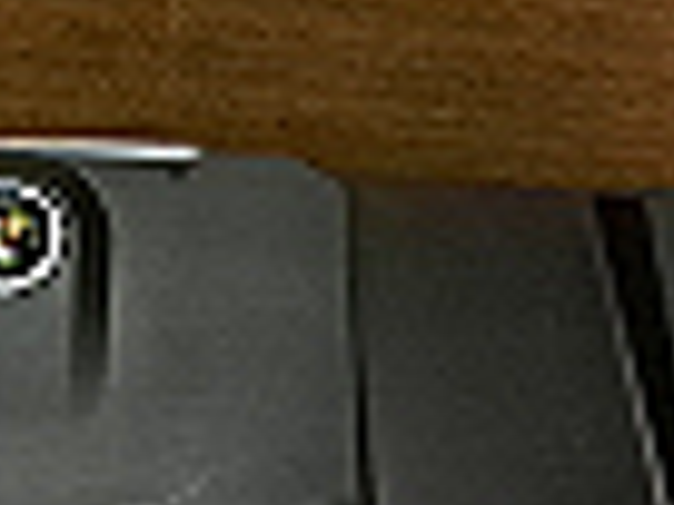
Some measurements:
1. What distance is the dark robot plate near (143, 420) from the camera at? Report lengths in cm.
43.4 centimeters.
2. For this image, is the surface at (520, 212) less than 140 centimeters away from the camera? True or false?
True.
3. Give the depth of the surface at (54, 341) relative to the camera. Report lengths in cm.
43.6 centimeters.
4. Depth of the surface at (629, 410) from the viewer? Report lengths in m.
0.529 meters.
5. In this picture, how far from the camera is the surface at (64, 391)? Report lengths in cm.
43.1 centimeters.
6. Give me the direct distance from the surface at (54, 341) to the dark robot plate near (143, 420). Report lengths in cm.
5.7 centimeters.
